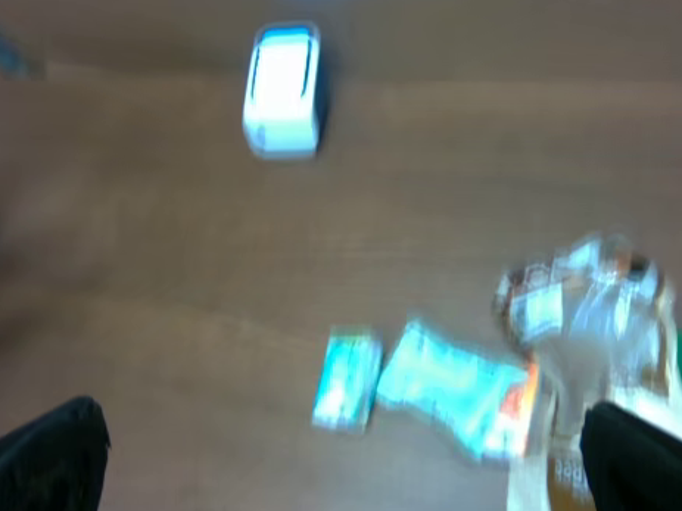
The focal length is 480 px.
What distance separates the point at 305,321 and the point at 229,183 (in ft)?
0.743

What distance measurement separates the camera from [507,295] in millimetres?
429

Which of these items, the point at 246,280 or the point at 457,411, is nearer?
the point at 457,411

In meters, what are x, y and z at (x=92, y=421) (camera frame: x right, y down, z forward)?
(-0.047, 0.032, 0.092)

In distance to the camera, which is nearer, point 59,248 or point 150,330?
point 150,330

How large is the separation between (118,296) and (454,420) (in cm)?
41.6

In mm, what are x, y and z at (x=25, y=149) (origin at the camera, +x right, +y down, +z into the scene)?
(-495, -167, 760)

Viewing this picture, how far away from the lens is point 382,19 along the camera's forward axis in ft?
1.902

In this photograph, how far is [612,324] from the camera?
1.131 feet

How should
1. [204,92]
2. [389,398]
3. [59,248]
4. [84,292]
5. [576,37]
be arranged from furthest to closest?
[204,92], [59,248], [84,292], [576,37], [389,398]

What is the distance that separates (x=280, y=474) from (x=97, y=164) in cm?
51.8

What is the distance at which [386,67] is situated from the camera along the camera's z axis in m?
0.640

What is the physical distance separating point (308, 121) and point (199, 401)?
33.1cm

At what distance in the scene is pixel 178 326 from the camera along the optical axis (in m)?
0.538

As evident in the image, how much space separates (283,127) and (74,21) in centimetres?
45.0

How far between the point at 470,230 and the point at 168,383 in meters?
0.357

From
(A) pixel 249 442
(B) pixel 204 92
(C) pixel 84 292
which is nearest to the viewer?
(A) pixel 249 442

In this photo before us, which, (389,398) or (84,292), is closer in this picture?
(389,398)

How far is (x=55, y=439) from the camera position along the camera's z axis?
0.081 m

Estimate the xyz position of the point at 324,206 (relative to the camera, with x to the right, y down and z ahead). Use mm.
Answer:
(-18, -57, 565)

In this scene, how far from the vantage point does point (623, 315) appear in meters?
0.343

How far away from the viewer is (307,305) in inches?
20.11

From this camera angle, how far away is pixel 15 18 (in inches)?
31.17
